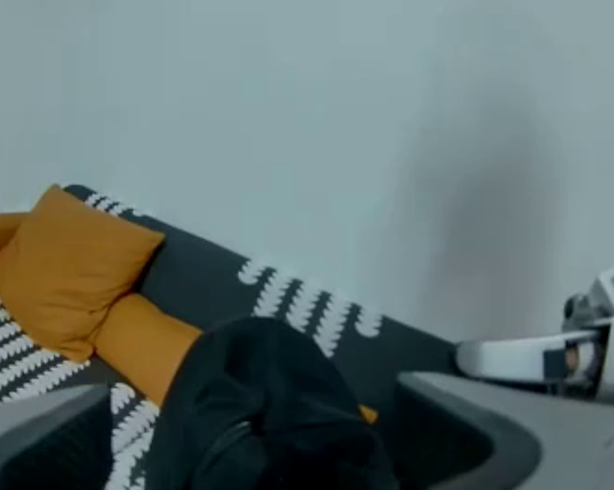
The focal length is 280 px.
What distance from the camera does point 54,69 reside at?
689 millimetres

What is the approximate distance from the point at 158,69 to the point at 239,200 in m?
0.46

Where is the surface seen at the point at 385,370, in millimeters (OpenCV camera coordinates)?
(148, 226, 486)

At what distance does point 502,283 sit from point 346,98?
46.9cm

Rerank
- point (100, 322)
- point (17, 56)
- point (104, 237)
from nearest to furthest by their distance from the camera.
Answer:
point (100, 322) → point (104, 237) → point (17, 56)

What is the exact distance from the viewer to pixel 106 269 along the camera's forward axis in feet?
1.65

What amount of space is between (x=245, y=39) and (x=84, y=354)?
80.0 centimetres

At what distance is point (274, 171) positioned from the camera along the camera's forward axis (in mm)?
585

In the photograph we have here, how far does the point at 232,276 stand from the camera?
56.2cm

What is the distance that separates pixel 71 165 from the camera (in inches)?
28.40

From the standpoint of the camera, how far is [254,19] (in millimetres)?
549

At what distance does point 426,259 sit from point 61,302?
0.75 metres

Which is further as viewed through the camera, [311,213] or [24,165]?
[24,165]

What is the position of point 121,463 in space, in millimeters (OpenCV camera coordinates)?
(-265, 338, 294)

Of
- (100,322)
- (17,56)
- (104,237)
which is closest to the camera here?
(100,322)

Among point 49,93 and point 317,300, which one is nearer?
point 317,300

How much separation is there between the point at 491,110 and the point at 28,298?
1.04 metres

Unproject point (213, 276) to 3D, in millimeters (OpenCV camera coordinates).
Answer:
(-196, 67, 564)

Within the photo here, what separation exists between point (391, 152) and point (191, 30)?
59.5 centimetres

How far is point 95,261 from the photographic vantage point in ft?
1.64

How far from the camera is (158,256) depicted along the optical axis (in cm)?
58.5

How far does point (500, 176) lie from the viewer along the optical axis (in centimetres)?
48.8
